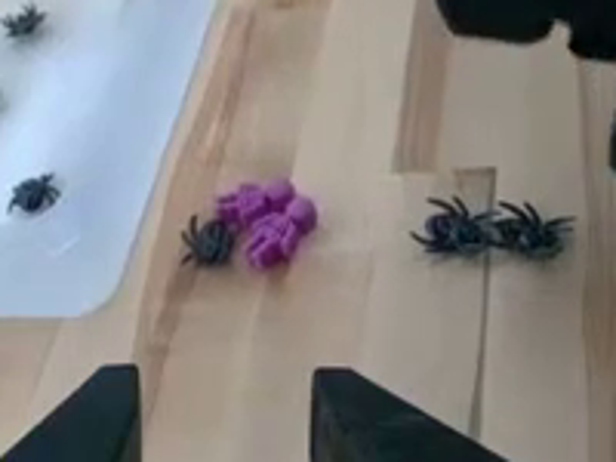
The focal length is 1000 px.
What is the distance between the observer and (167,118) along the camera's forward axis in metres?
0.486

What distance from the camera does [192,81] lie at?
512mm

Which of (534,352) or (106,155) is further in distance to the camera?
(106,155)

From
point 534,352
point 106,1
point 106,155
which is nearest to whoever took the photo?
point 534,352

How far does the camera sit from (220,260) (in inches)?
16.56

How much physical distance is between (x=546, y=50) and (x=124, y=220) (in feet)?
0.656

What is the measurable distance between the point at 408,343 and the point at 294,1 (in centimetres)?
23.5

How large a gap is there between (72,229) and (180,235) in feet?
0.201

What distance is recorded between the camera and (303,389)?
14.50 inches

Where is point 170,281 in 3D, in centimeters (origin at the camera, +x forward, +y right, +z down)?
(42.0, -5.9, 2.1)

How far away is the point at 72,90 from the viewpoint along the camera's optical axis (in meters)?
0.529

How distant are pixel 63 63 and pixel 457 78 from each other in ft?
0.727

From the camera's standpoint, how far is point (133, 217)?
0.440 meters

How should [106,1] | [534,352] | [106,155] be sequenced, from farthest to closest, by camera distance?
1. [106,1]
2. [106,155]
3. [534,352]

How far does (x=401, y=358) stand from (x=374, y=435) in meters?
0.281

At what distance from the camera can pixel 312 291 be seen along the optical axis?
39.9 cm

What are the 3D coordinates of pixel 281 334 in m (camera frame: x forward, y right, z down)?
(0.387, -0.011, 0.040)

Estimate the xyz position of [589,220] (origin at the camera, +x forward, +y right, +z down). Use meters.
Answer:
(0.392, 0.102, -0.004)

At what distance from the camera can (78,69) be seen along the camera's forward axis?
541 millimetres

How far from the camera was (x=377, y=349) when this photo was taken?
0.374m

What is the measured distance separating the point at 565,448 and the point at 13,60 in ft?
1.254
